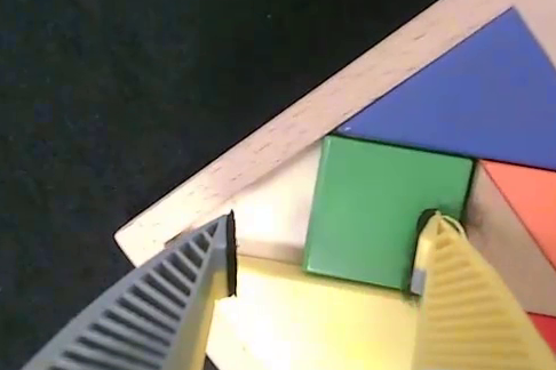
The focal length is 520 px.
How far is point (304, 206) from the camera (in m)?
0.134
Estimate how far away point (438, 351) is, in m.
0.086
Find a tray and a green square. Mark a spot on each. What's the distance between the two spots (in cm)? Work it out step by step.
Tray: at (284, 145), depth ≈ 12.7 cm
Green square: at (381, 210), depth ≈ 12.7 cm
Difference across the image ≈ 2.9 cm
Depth difference = 12.7 - 12.7 = 0.0 cm
Distance = √(difference across the image² + depth difference²) = √(2.9² + 0.0²) = 2.9 cm
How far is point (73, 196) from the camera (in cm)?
14.1
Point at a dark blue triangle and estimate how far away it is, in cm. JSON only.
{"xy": [490, 103], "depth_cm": 11.9}
